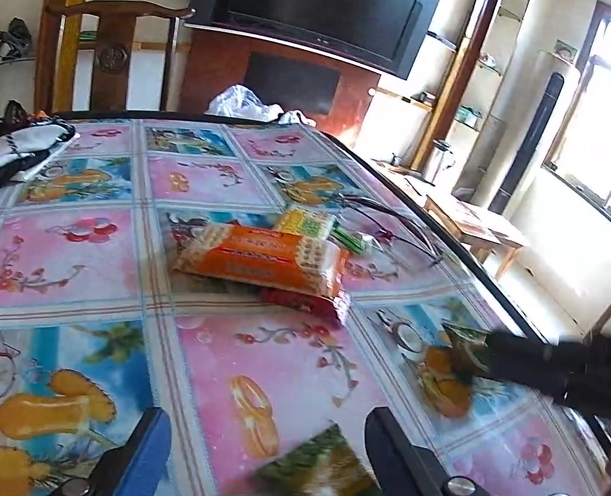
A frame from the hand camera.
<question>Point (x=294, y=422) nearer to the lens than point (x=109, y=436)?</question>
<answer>no</answer>
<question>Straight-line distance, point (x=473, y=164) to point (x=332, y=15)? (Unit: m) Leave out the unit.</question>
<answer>1.673</answer>
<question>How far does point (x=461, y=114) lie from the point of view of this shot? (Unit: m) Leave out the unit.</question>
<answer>2.312</answer>
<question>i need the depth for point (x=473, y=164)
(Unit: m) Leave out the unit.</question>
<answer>2.630</answer>
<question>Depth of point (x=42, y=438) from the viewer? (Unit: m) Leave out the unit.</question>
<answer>0.131</answer>
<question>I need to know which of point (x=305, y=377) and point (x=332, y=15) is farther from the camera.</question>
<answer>point (x=332, y=15)</answer>
